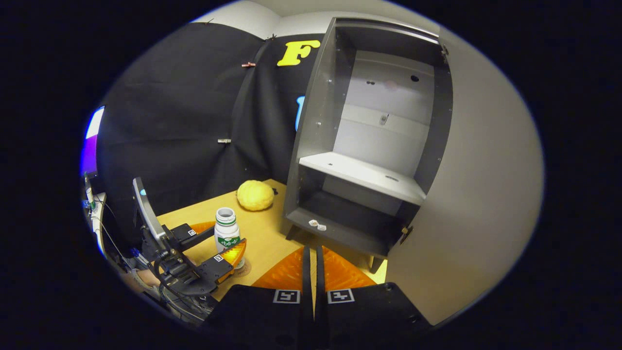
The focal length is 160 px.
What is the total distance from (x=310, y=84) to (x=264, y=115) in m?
0.599

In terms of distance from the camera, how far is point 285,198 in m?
0.438

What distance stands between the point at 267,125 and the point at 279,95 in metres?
0.229

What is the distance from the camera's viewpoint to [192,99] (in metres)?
0.662

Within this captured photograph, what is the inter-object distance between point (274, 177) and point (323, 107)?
0.637m

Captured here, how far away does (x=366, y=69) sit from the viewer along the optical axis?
486 millimetres

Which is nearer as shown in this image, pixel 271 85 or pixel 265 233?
pixel 265 233

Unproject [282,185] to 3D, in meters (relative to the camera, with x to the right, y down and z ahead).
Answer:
(-0.174, 0.048, 0.907)

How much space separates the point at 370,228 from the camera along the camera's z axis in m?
0.450

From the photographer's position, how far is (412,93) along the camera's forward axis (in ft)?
1.421

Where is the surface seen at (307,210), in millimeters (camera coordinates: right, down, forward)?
(-15, 119, 500)

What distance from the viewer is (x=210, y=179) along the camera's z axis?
90.7 centimetres

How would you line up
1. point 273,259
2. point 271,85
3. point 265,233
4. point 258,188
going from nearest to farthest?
point 273,259 < point 265,233 < point 258,188 < point 271,85

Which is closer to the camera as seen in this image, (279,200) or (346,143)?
(346,143)

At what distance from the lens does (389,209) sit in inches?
21.74

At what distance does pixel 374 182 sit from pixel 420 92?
0.505 meters

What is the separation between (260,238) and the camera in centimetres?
47.7

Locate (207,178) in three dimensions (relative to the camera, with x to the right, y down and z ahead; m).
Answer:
(-0.711, -0.005, 0.892)

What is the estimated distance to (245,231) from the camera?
495 millimetres

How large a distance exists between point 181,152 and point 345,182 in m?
1.020

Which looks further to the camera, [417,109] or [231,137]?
[231,137]

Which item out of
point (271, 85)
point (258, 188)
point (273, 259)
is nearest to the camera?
point (273, 259)

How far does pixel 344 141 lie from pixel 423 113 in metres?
0.351
